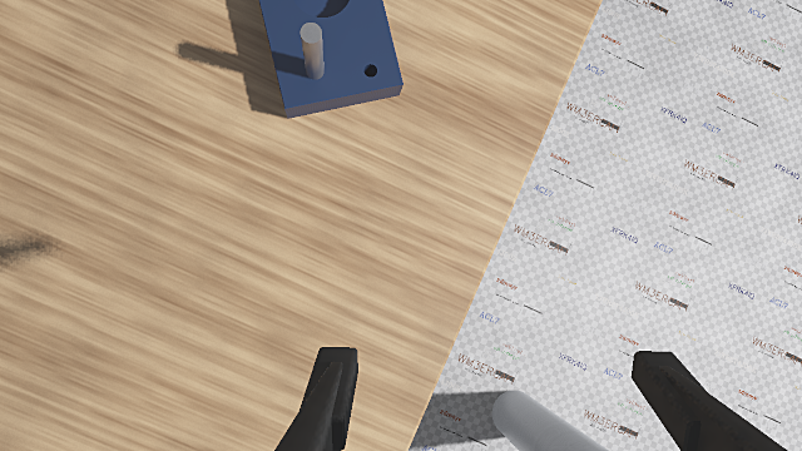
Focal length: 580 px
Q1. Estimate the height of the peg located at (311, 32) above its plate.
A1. about 58mm

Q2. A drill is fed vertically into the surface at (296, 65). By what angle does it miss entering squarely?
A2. about 0 deg

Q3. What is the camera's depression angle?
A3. about 83 deg

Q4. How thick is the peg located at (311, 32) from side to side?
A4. about 11mm

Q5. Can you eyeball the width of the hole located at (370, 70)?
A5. about 8mm

